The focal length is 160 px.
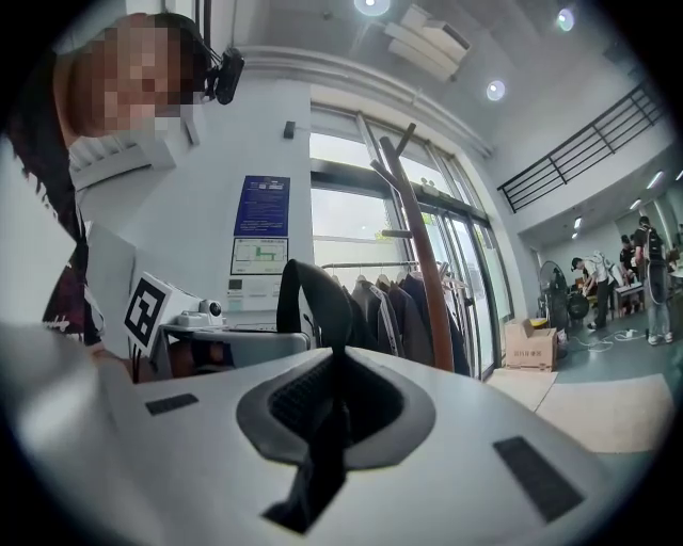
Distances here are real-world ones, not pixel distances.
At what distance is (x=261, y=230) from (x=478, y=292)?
102.81 inches

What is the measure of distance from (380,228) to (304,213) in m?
0.889

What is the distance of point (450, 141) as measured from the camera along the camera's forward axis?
261.5 cm

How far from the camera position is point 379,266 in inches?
37.38

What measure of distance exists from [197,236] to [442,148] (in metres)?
4.679

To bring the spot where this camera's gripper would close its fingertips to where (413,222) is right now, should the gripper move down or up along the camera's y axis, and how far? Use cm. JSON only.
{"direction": "up", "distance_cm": 15.2}

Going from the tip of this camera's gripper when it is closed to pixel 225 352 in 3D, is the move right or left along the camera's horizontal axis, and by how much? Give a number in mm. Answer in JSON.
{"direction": "left", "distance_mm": 92}

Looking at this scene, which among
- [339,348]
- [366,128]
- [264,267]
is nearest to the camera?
[339,348]

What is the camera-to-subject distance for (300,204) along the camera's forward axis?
3.082 feet

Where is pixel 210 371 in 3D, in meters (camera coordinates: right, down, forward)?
(-0.114, 0.088, 0.104)

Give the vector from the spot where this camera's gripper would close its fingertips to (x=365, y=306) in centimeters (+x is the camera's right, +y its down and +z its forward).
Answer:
(12.6, 12.1, 66.6)

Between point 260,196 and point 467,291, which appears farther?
point 467,291

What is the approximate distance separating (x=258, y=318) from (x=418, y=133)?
13.662 feet

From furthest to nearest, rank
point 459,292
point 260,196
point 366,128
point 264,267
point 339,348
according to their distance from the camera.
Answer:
point 366,128 → point 459,292 → point 260,196 → point 264,267 → point 339,348

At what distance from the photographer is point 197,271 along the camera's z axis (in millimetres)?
673

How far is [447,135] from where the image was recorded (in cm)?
255.7

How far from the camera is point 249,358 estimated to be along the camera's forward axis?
118 mm

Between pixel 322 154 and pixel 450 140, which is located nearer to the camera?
pixel 322 154

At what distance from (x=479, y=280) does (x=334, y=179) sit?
7.767 ft

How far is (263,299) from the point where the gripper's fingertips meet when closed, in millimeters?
735

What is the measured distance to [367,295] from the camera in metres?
0.768

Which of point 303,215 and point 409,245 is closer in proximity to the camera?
point 303,215

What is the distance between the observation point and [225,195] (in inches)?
31.75

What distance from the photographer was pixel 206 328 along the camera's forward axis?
0.441 feet

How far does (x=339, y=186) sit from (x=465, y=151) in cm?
384.4

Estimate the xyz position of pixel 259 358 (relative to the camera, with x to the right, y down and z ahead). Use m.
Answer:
(-0.071, 0.076, 0.122)

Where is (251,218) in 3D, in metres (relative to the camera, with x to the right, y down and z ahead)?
(-0.505, -0.299, 0.816)
